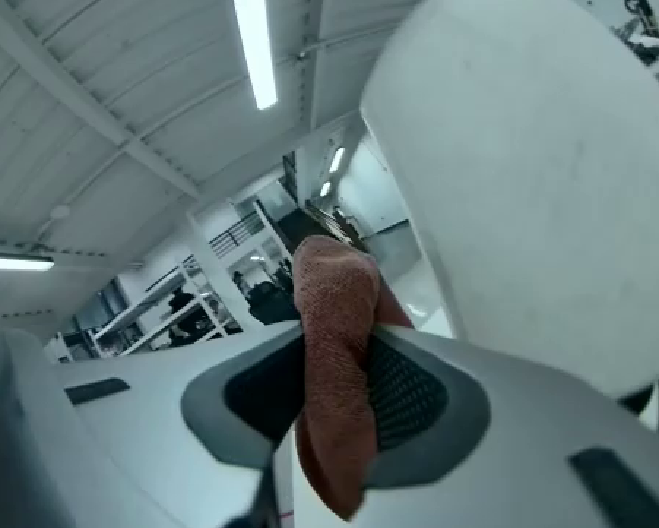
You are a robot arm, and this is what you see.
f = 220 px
[request] Between point [332, 104] and point [200, 91], which is further from where the shot was taken?
[reply] point [332, 104]
[request] Which object has the greater depth, point [249, 92] or point [231, 287]?
[reply] point [231, 287]
[request] Which is at less depth: point [225, 177] or point [374, 16]?
[reply] point [374, 16]
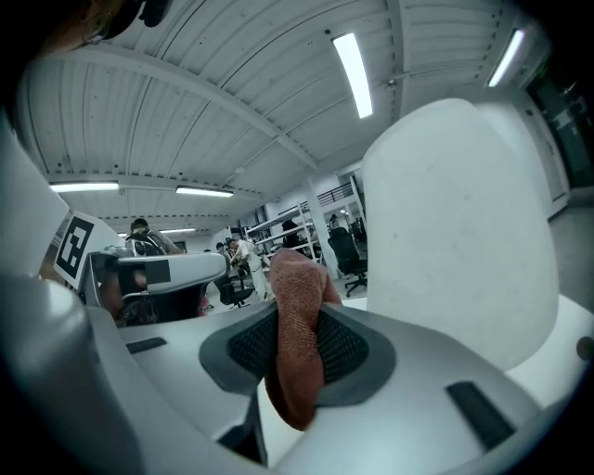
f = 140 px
[request] Between point [213, 238] and point [325, 161], which is further from where the shot was taken?
[reply] point [213, 238]
[request] Which object has the greater depth, point [213, 309] or point [228, 168]?
[reply] point [213, 309]
[request] Which is at less depth: point [182, 199] or point [197, 121]?
[reply] point [197, 121]
